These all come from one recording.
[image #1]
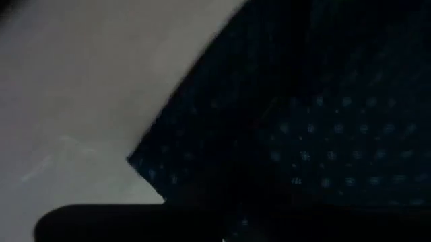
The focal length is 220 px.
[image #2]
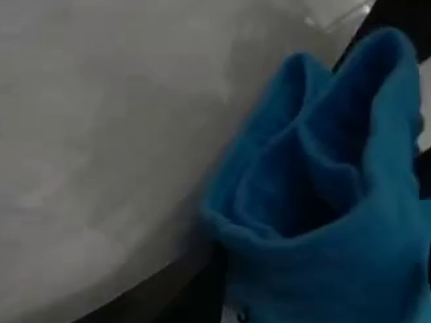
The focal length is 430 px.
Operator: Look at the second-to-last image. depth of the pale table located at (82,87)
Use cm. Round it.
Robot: I'd estimate 17 centimeters.
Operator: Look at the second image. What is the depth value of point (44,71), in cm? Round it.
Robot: The depth is 12 centimeters.
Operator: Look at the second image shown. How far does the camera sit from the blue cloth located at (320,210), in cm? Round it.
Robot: I'd estimate 13 centimeters.
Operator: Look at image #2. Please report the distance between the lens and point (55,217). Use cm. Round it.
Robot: Point (55,217) sits about 11 centimeters away.
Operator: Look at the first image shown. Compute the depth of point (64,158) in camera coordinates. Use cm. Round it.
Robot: Somewhere near 17 centimeters.
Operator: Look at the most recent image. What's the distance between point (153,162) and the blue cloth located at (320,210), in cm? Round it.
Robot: Roughly 5 centimeters.
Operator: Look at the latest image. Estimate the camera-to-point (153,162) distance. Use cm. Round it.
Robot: It's roughly 13 centimeters from the lens.
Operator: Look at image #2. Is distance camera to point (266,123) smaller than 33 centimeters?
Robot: yes
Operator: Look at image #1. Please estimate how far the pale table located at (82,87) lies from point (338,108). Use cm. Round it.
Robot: Best guess: 20 centimeters.
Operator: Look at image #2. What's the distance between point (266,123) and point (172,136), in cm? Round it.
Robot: I get 3 centimeters.
